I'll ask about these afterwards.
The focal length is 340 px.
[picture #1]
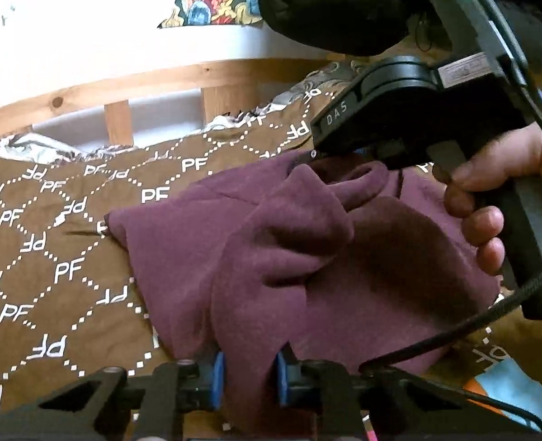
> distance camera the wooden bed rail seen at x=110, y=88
20.9 inches
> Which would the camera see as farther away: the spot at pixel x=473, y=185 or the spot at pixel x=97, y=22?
The spot at pixel x=97, y=22
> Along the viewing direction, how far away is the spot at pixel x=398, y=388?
3.1 inches
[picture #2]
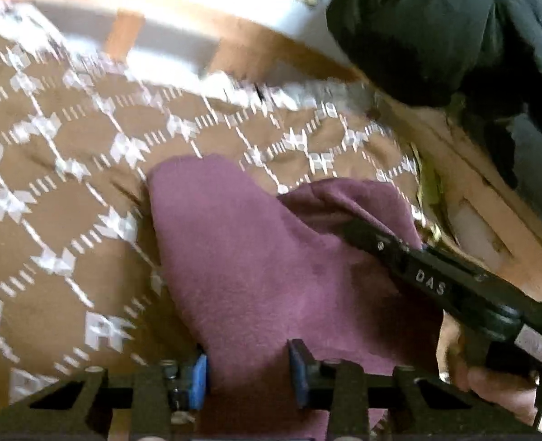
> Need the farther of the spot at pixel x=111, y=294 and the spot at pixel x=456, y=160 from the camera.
The spot at pixel x=456, y=160
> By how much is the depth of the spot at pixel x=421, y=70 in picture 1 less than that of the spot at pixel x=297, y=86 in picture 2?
17.3 inches
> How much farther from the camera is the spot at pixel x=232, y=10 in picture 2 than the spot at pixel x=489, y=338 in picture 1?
11.7 inches
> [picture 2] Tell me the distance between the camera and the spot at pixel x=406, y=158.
19.6 inches
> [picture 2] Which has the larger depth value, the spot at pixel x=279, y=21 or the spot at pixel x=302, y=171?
The spot at pixel x=279, y=21
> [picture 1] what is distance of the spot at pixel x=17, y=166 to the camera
15.9 inches
